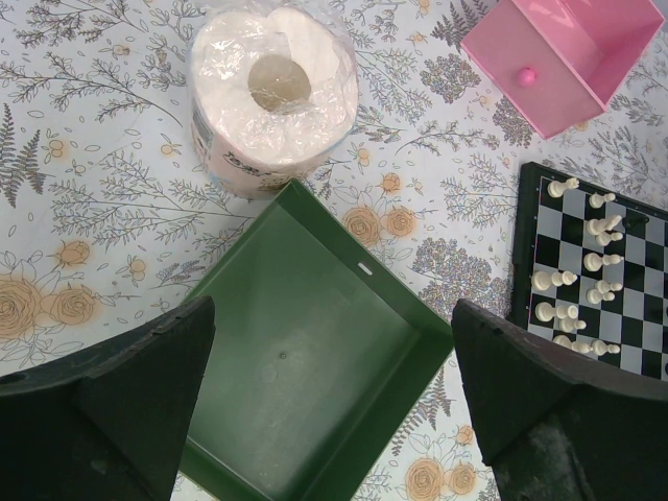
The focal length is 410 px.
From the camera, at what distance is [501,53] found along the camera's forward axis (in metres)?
0.419

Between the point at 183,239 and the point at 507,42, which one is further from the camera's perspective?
the point at 507,42

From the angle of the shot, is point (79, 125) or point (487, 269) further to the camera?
point (487, 269)

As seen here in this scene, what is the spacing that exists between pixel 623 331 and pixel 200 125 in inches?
18.69

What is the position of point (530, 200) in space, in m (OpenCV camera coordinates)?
(0.206, -0.056, 0.427)

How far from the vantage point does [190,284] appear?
324 millimetres

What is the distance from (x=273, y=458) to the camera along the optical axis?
326 mm

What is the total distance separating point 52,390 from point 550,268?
1.469ft

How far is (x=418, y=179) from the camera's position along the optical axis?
404 mm

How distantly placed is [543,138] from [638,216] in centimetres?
14.8

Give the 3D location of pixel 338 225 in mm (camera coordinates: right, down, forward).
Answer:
(2, -21, 304)

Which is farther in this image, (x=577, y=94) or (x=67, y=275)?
(x=577, y=94)

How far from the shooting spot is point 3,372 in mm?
279

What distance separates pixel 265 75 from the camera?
0.256 m

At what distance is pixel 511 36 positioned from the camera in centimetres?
39.7

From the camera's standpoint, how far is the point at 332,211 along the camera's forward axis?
0.371 m

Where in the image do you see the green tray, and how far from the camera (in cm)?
(303, 313), 34.8 cm

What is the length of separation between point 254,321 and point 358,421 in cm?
12.5
